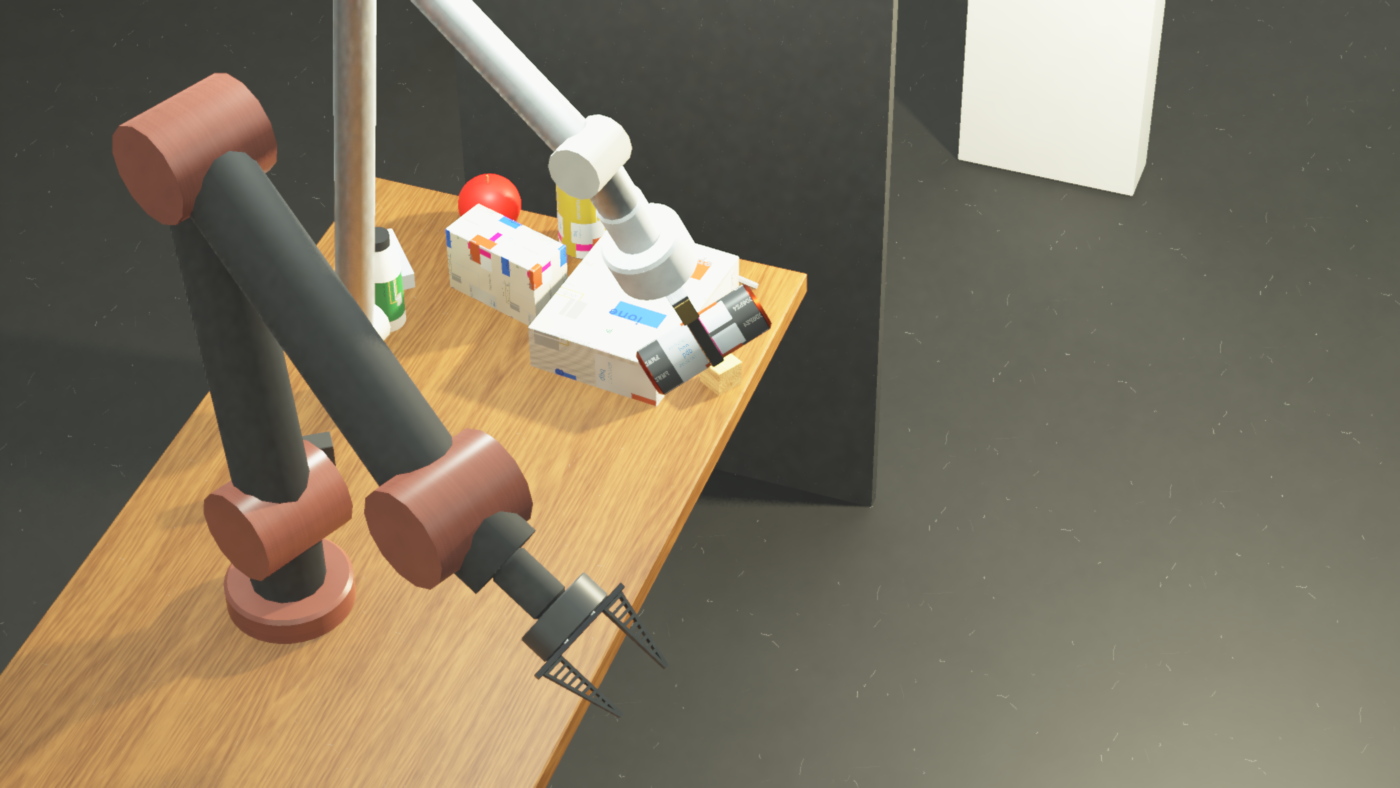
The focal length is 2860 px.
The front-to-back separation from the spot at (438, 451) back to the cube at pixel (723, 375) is 0.7 m.
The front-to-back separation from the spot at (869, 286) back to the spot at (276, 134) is 0.9 m.
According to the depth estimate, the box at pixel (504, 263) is 3.3 m from the camera.
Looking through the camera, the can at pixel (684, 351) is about 2.8 m away.
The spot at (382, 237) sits 3.2 m from the camera.
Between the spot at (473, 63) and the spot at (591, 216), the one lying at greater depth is the spot at (591, 216).
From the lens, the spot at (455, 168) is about 4.6 m away.
